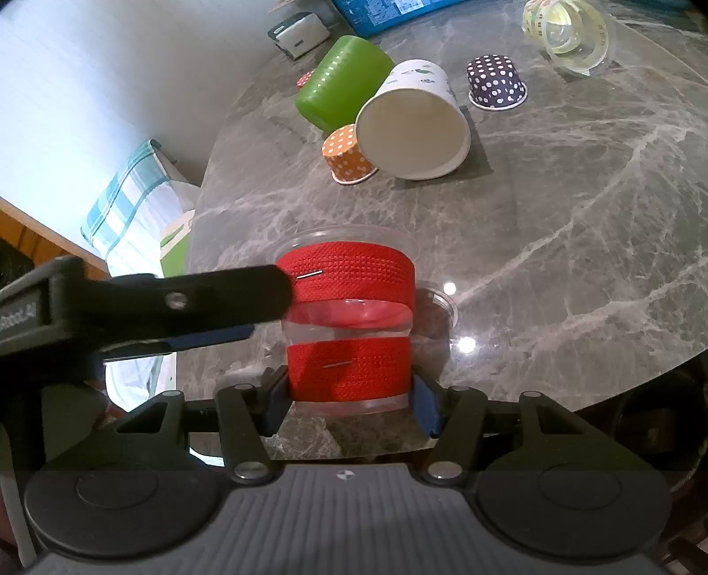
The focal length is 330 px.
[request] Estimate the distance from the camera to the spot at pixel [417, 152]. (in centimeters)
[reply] 19.6
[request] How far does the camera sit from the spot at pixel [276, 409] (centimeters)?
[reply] 10.2
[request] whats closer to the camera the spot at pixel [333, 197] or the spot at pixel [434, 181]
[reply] spot at pixel [434, 181]
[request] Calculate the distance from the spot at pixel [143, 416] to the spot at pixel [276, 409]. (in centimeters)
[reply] 4.4
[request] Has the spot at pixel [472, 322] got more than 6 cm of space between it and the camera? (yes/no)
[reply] yes
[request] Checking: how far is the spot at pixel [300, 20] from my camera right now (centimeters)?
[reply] 42.9
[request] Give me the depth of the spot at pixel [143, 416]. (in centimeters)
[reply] 7.2
